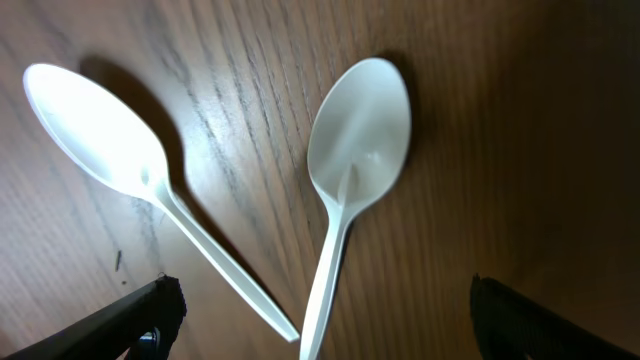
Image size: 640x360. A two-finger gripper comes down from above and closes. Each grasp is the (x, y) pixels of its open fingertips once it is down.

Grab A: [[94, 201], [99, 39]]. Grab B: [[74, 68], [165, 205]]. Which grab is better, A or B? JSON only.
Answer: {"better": "A", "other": "too_narrow"}

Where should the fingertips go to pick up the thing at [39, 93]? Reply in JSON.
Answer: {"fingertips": [[70, 198], [161, 53]]}

